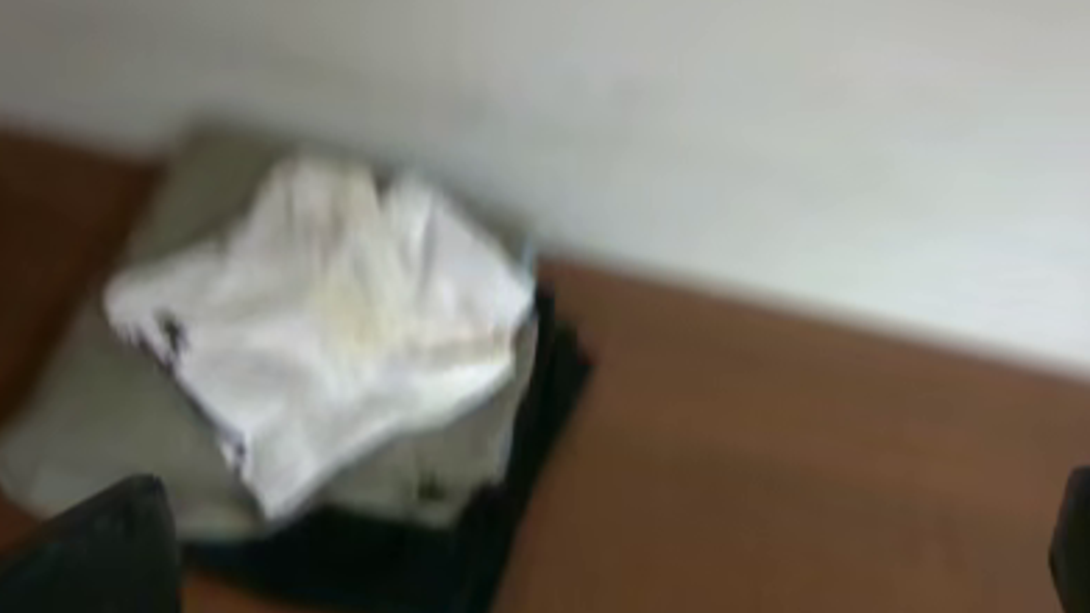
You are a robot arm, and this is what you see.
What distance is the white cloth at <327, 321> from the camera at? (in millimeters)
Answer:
about 562 millimeters
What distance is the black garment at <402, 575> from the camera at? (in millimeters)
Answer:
about 510 millimeters
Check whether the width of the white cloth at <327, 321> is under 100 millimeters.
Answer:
no
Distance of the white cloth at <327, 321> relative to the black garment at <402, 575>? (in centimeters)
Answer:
about 15.8 centimeters
